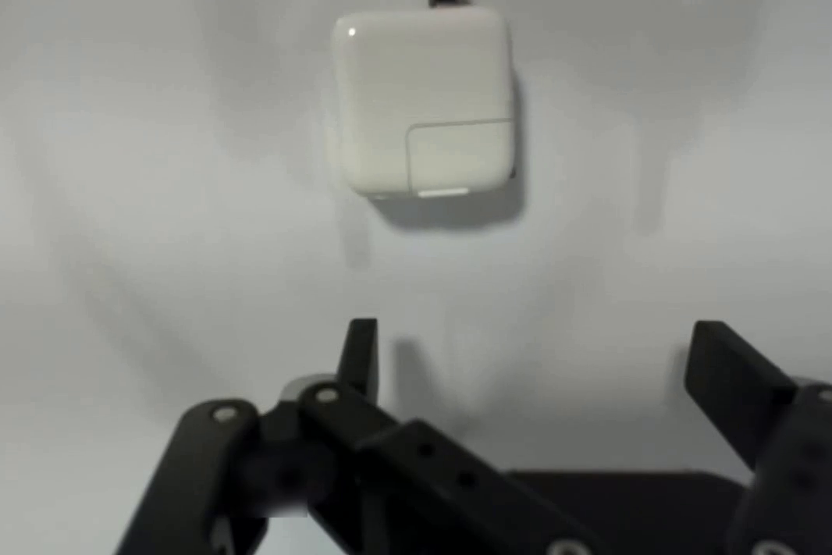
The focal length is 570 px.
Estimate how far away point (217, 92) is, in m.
0.166
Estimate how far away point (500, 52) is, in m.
0.143
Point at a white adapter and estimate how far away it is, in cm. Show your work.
Location: (421, 60)
Endpoints: (339, 107), (513, 97)
Span in the image = sqrt((513 - 339)^2 + (107 - 97)^2) = 174 px
True span ≈ 4.5 cm
Distance = focal length * true span / span in the image = 570 * 4.5 / 174 = 14.7 cm
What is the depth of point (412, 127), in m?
0.145
